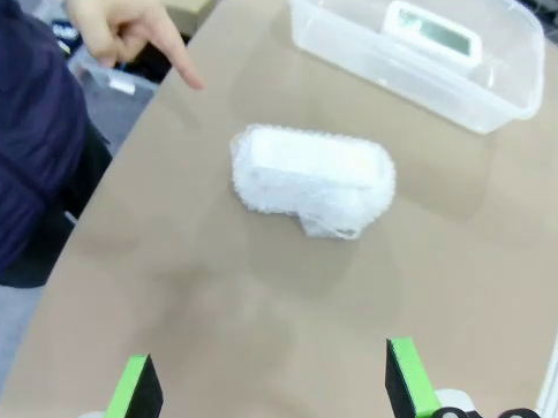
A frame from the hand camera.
Query: Please report the distance between the lens and the unwrapped clock at pixel (428, 29). Use inches.
Result: 19.7
Query: Please report the distance between the lens and the spot at pixel (347, 324). Use inches.
Result: 16.8
Query: Please report the distance between the lens and the spot at pixel (215, 401). Use inches.
Result: 15.3
